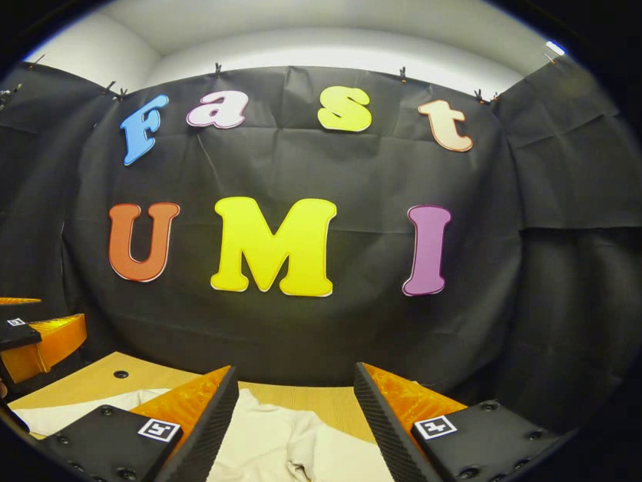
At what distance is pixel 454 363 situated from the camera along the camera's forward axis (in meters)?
0.734

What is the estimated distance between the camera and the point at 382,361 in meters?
0.732

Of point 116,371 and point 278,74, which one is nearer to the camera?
point 116,371

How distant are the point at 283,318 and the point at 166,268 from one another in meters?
0.432

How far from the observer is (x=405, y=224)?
0.765 meters

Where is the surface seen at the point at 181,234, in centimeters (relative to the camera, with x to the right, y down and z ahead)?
(-45.0, -3.0, 70.4)

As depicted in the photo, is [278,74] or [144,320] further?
[278,74]

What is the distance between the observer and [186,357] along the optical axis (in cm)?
66.6

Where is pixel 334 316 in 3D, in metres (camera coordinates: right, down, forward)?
(0.045, 0.262, 0.723)

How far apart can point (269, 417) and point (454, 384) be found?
29.46 inches

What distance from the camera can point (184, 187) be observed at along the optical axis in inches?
28.20

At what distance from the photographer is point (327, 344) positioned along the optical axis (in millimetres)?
722

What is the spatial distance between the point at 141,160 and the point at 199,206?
13.77 inches

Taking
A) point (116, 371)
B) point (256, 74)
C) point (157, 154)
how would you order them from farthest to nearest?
point (256, 74) → point (157, 154) → point (116, 371)

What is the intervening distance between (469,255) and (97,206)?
142.6cm

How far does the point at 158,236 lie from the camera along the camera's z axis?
2.250ft

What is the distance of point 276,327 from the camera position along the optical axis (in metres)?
0.710

